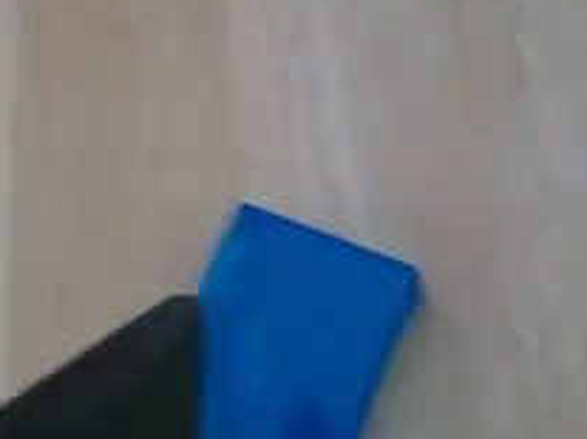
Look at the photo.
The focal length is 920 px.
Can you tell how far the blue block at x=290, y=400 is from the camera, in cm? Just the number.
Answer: 14.6
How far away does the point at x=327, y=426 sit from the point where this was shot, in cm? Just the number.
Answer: 14.5
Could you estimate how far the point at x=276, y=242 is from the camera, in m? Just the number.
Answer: 0.154
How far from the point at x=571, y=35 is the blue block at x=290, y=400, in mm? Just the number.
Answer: 89
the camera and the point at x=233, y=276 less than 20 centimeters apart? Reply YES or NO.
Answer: YES
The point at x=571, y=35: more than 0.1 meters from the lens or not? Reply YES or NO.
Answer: YES
